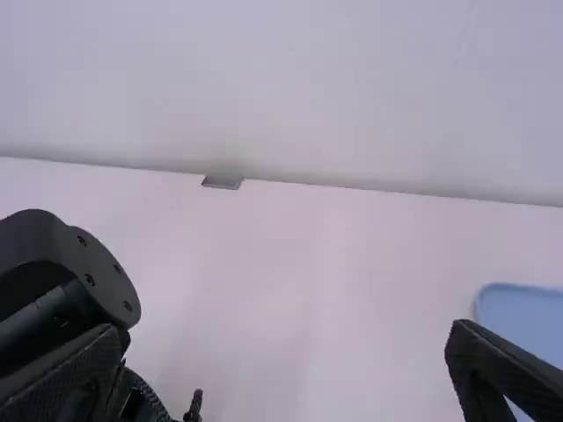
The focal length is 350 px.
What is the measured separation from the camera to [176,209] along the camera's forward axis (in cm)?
52.1

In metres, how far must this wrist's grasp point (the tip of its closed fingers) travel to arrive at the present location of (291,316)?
0.29

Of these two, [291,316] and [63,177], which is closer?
[291,316]

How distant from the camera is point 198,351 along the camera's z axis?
1.148 ft

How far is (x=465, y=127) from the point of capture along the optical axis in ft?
1.49

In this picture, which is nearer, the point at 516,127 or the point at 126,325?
the point at 126,325

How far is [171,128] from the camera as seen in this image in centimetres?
56.9

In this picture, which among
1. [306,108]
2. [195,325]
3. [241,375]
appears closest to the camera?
[241,375]

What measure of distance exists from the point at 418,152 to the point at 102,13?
18.90 inches

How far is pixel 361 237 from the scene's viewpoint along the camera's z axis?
45.6 centimetres

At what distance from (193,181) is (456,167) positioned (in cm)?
40.4

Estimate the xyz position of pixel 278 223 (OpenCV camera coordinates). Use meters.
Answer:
(-0.006, 0.012, 0.485)

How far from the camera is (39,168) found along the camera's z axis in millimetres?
628

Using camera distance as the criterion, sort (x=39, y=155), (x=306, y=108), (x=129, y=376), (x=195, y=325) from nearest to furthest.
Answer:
(x=129, y=376)
(x=195, y=325)
(x=306, y=108)
(x=39, y=155)

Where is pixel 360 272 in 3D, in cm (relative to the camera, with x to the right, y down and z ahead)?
(9.3, 6.8, 41.5)

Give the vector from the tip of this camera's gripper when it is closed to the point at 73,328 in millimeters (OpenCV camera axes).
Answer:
(-87, 12, 46)

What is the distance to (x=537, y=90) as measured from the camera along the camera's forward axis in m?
0.41

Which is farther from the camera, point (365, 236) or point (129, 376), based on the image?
point (365, 236)

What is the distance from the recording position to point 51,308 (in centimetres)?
13.5

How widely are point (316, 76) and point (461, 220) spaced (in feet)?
0.91

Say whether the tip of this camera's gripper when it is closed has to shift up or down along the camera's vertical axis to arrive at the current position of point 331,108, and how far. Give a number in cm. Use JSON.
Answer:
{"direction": "up", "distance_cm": 18.4}

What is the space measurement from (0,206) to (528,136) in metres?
0.78

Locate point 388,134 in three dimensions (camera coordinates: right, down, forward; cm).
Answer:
(14.9, -11.4, 48.6)

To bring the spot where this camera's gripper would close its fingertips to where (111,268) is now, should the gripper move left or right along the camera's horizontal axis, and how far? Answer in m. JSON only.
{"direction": "left", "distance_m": 0.090}

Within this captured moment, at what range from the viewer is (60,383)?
0.07 m

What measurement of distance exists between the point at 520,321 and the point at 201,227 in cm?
39.5

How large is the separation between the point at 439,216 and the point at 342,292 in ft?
0.63
